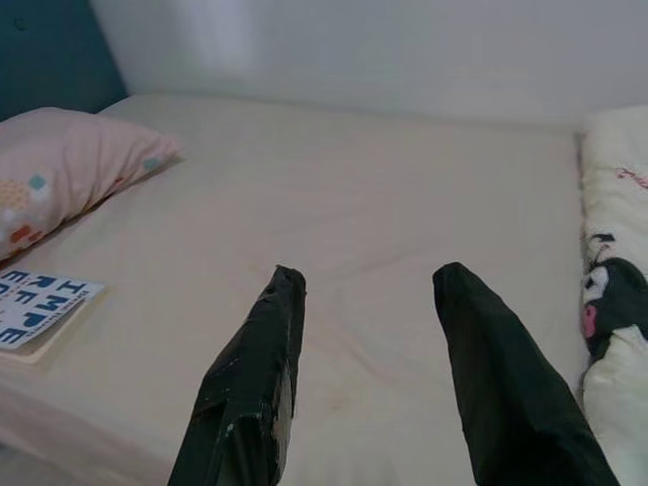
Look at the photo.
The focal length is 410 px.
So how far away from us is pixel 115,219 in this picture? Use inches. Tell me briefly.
The z-distance from the camera to pixel 115,219 is 31.2in.

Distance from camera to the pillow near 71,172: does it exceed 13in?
yep

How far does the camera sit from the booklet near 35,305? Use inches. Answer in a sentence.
The picture puts the booklet near 35,305 at a depth of 24.4in.

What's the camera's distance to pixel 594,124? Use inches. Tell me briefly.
The distance between the lens and pixel 594,124 is 30.2in.

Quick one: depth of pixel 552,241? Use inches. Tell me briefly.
The camera sees pixel 552,241 at a depth of 24.9in.

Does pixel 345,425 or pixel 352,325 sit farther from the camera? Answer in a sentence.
Of pixel 345,425 and pixel 352,325, the one sitting further away is pixel 352,325.

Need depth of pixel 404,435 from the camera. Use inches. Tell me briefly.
By my estimate, pixel 404,435 is 17.5in from the camera.

